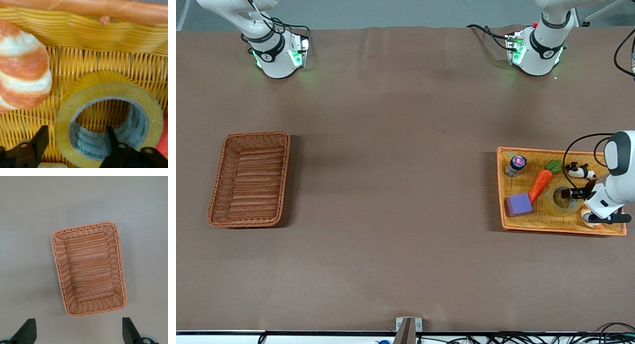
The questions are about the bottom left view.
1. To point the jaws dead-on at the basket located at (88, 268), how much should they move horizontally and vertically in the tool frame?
right 1.2 centimeters and up 0.2 centimeters
